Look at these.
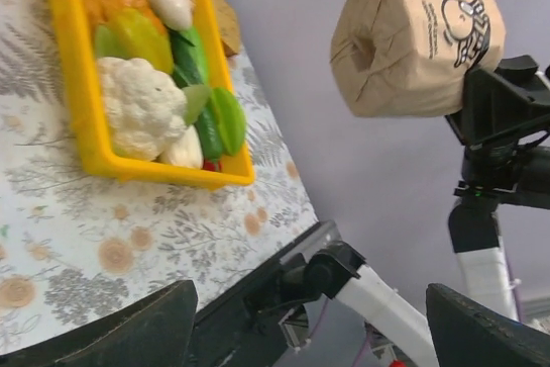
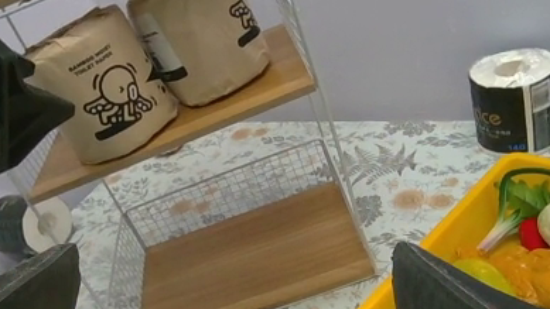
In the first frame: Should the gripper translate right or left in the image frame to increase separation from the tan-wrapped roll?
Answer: left
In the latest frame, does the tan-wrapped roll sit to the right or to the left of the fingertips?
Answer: left
